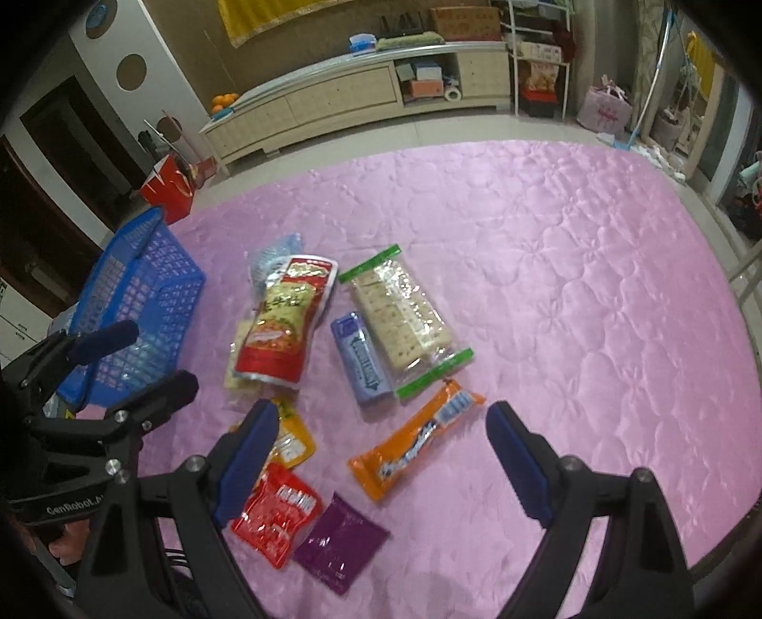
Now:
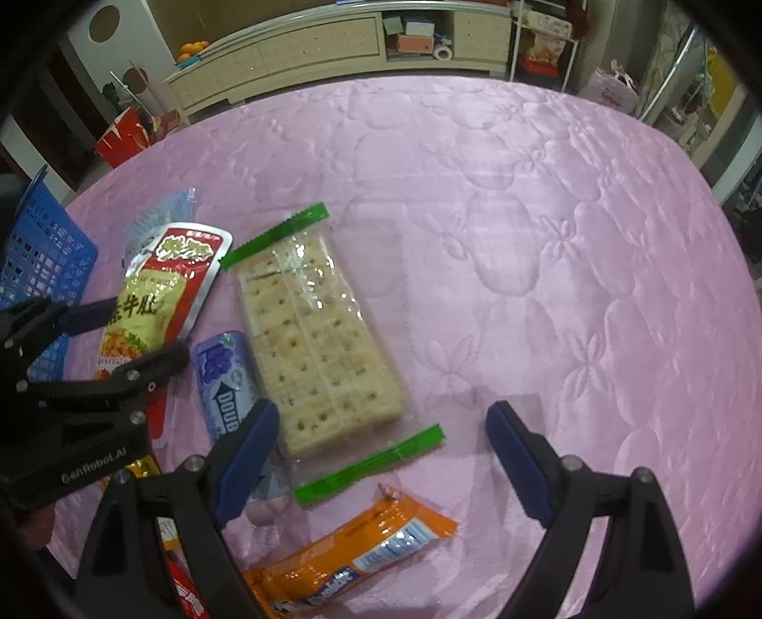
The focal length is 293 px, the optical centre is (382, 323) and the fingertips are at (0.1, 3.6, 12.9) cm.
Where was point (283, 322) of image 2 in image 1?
[386, 305]
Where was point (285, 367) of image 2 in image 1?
[390, 326]
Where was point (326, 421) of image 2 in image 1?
[414, 349]
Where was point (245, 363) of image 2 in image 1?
[366, 326]
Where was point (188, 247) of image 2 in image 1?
[311, 269]
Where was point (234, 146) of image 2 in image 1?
[319, 204]
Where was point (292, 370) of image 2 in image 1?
[394, 327]
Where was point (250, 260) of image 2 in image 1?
[360, 276]
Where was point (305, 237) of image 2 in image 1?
[391, 263]
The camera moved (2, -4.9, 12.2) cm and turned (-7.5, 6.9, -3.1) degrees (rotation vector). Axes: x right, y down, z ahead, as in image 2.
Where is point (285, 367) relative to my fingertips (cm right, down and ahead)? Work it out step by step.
In image 1: (390, 326)
Lens distortion: small
Without the rotation = (390, 326) rotated by (7.5, -6.9, 3.1) degrees = (355, 287)
Shift in y = 287 − 367 = -80 px
Pixels from centre = 287 − 323 = -36 px
Depth = (focal length × move down − pixels from centre × move ahead) ÷ shift = (293 × (-4.9) − (-36) × 12.2) ÷ (-80) = (-1435.7 − (-439.2)) ÷ (-80) = -996.5 ÷ (-80) = 12.5 cm
Right of the camera ≈ -4.3 cm
Down from the camera ≈ 2.0 cm
From the fingertips = (right, down, depth) − fingertips = (-4.3, 2.0, 12.5) − (0.1, 3.6, 12.9) = (-4.4, -1.6, -0.4) cm
Would closing now pinch that exact spot? maybe
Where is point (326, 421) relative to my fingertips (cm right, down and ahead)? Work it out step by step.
In image 1: (414, 349)
Lens distortion: small
Without the rotation = (414, 349) rotated by (7.5, -6.9, 3.1) degrees = (378, 311)
Shift in y = 311 − 421 = -110 px
Pixels from centre = 311 − 323 = -12 px
Depth = (focal length × move down − pixels from centre × move ahead) ÷ shift = (293 × (-4.9) − (-12) × 12.2) ÷ (-110) = (-1435.7 − (-146.4)) ÷ (-110) = -1289.3 ÷ (-110) = 11.7 cm
Right of the camera ≈ -2.4 cm
Down from the camera ≈ 4.1 cm
From the fingertips = (right, down, depth) − fingertips = (-2.4, 4.1, 11.7) − (0.1, 3.6, 12.9) = (-2.5, 0.5, -1.2) cm
Would closing now pinch that exact spot? maybe
